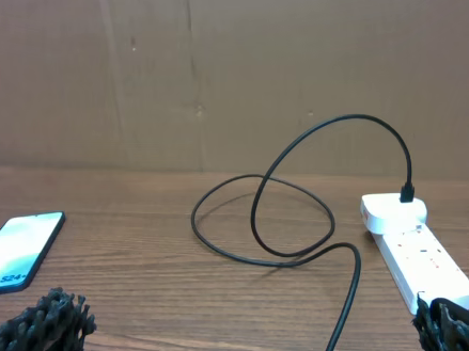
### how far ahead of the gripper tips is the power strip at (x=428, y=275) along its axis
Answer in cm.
20.0 cm.

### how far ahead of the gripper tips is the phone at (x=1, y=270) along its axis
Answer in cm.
23.6 cm.

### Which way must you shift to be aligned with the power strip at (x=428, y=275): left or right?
Right.

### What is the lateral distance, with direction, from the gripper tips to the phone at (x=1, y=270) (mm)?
289 mm left.

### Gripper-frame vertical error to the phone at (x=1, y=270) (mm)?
173 mm down.

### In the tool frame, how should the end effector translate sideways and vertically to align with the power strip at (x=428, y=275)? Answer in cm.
16.5 cm right; 14.8 cm down.

